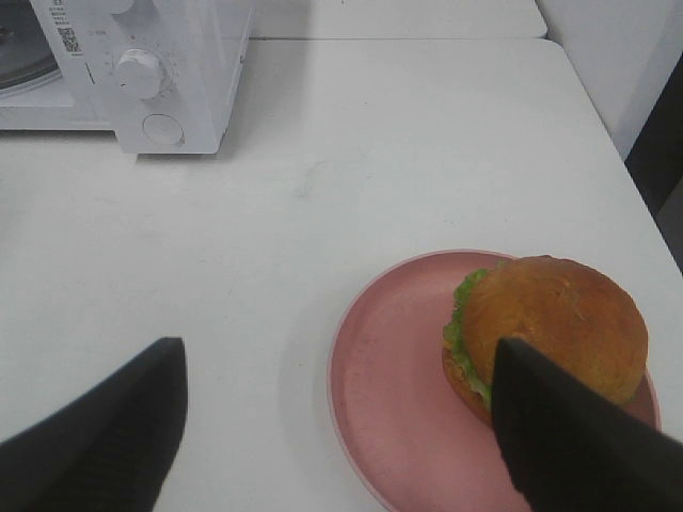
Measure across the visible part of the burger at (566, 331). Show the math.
Physical size: about 11.7 cm
Endpoints: (443, 349), (644, 320)
Size in the image = sqrt((644 - 443)^2 + (349 - 320)^2) = 203 px
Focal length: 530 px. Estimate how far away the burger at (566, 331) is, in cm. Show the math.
Distance from the camera = focal length * physical size / size in the image = 530 * 11.7 / 203 = 30.5 cm
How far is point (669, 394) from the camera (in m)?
0.375
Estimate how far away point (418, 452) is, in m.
0.339
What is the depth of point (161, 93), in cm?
46.5
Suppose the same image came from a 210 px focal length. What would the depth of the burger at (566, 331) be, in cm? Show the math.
Distance from the camera = focal length * physical size / size in the image = 210 * 11.7 / 203 = 12.1 cm
